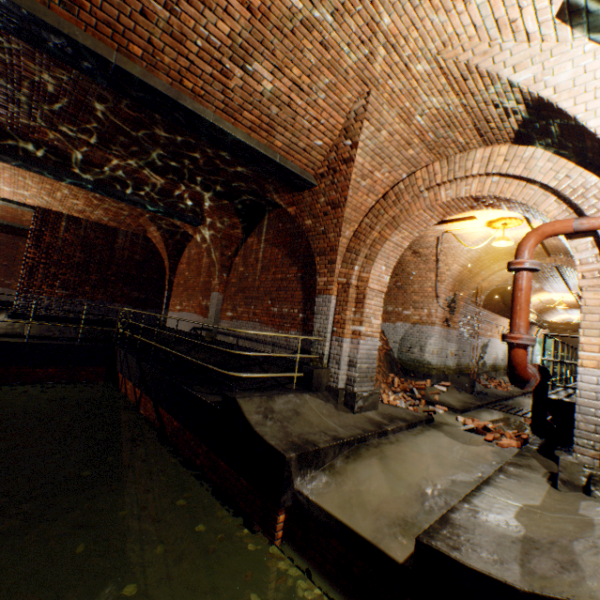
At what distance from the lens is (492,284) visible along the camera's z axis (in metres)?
12.0

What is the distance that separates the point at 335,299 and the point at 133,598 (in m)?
7.22

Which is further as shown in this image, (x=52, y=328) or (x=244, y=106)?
(x=52, y=328)

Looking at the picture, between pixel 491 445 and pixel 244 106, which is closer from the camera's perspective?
pixel 244 106

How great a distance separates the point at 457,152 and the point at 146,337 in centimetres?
1227

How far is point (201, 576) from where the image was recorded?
477 cm

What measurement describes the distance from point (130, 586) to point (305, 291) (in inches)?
220

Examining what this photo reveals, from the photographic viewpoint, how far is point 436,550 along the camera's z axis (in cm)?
239

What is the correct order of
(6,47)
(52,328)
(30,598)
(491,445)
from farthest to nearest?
1. (52,328)
2. (30,598)
3. (491,445)
4. (6,47)

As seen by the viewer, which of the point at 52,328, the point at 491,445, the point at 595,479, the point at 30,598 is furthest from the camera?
the point at 52,328

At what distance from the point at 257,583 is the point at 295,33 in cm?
666

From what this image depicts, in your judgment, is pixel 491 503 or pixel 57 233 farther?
pixel 57 233

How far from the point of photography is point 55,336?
9.87m

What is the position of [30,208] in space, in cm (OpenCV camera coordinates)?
(-940, -318, 1048)

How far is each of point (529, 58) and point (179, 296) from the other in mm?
12536

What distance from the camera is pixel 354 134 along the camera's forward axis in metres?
4.73

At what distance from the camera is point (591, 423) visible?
3548 mm

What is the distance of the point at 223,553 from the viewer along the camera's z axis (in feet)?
14.6

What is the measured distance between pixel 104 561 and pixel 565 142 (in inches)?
465

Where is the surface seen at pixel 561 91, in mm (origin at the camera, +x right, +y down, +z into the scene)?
(2801, -2238, 3220)

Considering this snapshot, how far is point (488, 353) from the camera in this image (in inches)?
565

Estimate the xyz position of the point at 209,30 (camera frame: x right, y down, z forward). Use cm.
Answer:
(-101, -301, 335)

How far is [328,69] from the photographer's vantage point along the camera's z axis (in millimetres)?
3761
